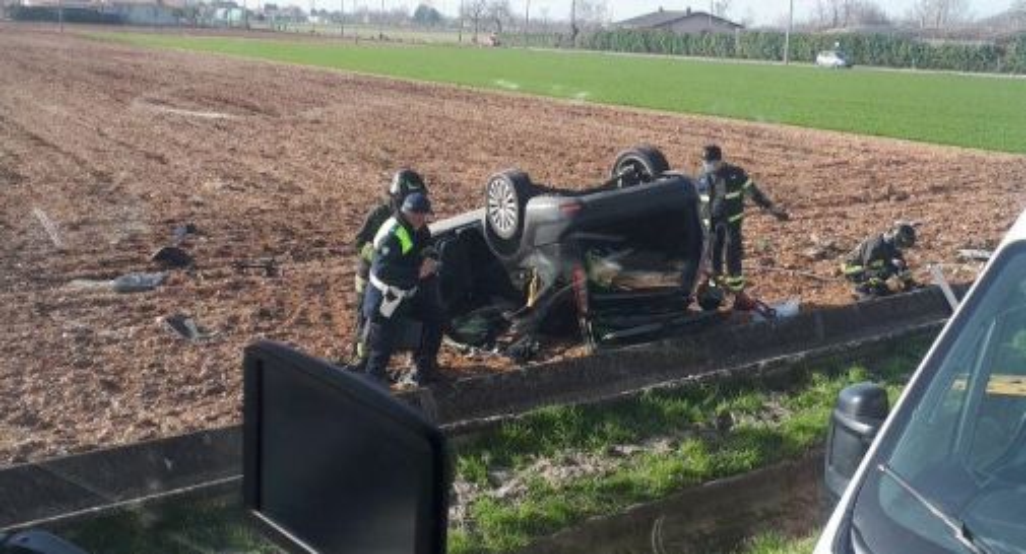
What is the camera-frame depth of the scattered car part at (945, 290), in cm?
453.9
